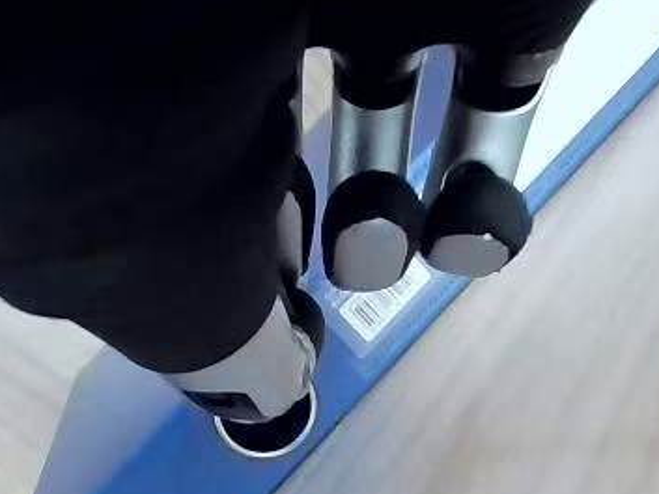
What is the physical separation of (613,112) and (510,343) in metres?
0.113

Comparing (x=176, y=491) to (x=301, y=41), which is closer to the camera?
(x=301, y=41)

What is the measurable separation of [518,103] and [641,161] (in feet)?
0.351

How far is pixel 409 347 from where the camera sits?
0.205 metres

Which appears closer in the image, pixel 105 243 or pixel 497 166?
pixel 105 243

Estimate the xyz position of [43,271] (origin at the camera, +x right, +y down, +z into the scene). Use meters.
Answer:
(-0.033, 0.003, 0.062)

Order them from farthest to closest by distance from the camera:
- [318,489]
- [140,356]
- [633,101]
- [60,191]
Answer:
[633,101]
[318,489]
[140,356]
[60,191]

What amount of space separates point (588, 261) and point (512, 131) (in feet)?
0.229

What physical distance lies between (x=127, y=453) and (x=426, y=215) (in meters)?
0.121

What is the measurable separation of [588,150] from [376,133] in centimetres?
13.2

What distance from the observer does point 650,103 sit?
23.3 cm

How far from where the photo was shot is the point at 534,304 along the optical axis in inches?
6.88

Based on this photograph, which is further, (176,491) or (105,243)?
(176,491)

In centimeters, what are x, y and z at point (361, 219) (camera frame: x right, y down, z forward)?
(0.6, -0.5, 11.9)

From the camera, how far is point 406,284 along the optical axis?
207 millimetres

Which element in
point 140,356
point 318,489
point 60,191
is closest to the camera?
point 60,191

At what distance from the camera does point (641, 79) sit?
0.772 feet

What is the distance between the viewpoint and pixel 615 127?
233mm

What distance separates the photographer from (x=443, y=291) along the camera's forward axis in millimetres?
214

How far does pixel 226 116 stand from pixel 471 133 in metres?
0.078

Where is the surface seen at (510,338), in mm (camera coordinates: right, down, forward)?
(53, 27, 170)

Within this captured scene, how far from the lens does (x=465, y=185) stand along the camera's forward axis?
123 mm

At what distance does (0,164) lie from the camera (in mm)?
49
